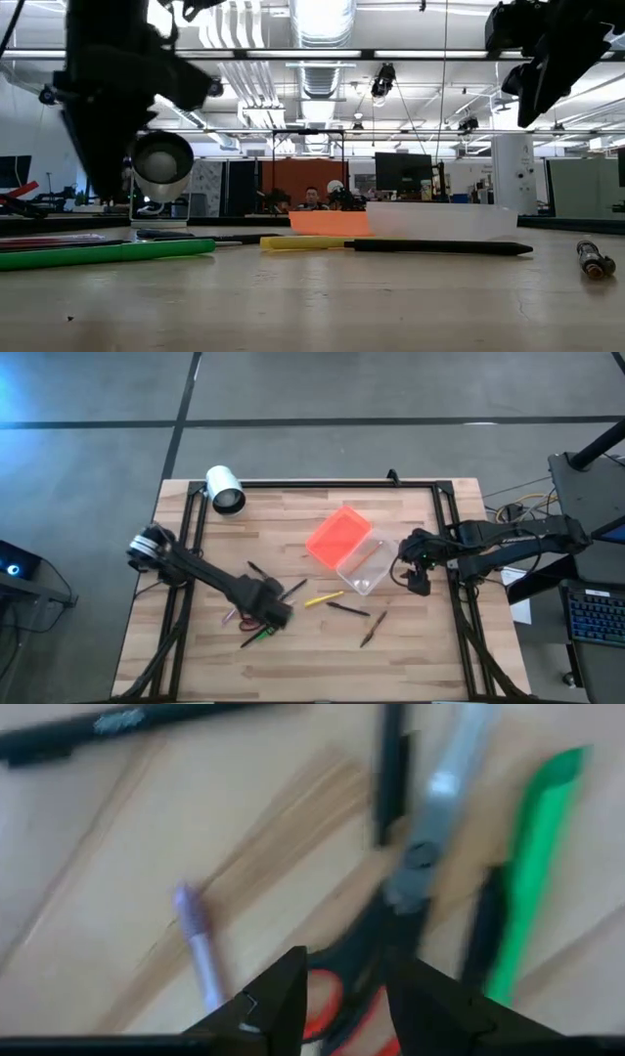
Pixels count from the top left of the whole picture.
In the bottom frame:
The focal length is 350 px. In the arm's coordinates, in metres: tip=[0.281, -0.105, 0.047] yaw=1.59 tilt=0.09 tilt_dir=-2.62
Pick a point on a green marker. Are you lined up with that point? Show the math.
Green marker: pixel (527, 865)
Going straight down, the gripper lands at: (342, 908)
Offset right in the image ≈ 0.079 m
Offset up in the image ≈ 0.021 m
Image right, in the arm's axes = (cos(yaw), sin(yaw)) = (cos(1.59), sin(1.59)) = (-0.019, 1.000)
Image up, in the arm's axes = (-sin(yaw), cos(yaw)) = (-1.000, -0.019)
Move = offset right × image right + offset up × image up = 0.079 × (-0.019, 1.000) + 0.021 × (-1.000, -0.019) = (-0.023, 0.079) m
Target = tip + move = (0.281, -0.105) + (-0.023, 0.079) = (0.258, -0.026) m
Length of the move = √((-0.023)² + 0.079²) = 0.082 m
Lined up (within 0.02 m)? 0.082 ≥ 0.02, so no
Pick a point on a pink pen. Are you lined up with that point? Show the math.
Pink pen: pixel (200, 937)
Going straight down, the gripper lands at: (342, 908)
Offset right in the image ≈ -0.070 m
Offset up in the image ≈ -0.016 m
Image right, in the arm's axes = (cos(yaw), sin(yaw)) = (cos(1.59), sin(1.59)) = (-0.019, 1.000)
Image up, in the arm's axes = (-sin(yaw), cos(yaw)) = (-1.000, -0.019)
Move = offset right × image right + offset up × image up = -0.070 × (-0.019, 1.000) + (-0.016) × (-1.000, -0.019) = (0.017, -0.070) m
Target = tip + move = (0.281, -0.105) + (0.017, -0.070) = (0.298, -0.175) m
Length of the move = √(0.017² + (-0.070)²) = 0.072 m
Lined up (within 0.02 m)? 0.072 ≥ 0.02, so no
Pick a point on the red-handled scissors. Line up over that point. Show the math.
Red-handled scissors: pixel (405, 903)
Going straight down, the gripper lands at: (342, 908)
Offset right in the image ≈ 0.029 m
Offset up in the image ≈ 0.002 m
Image right, in the arm's axes = (cos(yaw), sin(yaw)) = (cos(1.59), sin(1.59)) = (-0.019, 1.000)
Image up, in the arm's axes = (-sin(yaw), cos(yaw)) = (-1.000, -0.019)
Move = offset right × image right + offset up × image up = 0.029 × (-0.019, 1.000) + 0.002 × (-1.000, -0.019) = (-0.003, 0.029) m
Target = tip + move = (0.281, -0.105) + (-0.003, 0.029) = (0.278, -0.076) m
Length of the move = √((-0.003)² + 0.029²) = 0.029 m
Lined up to begin with (within 0.02 m)? 0.029 ≥ 0.02, so no
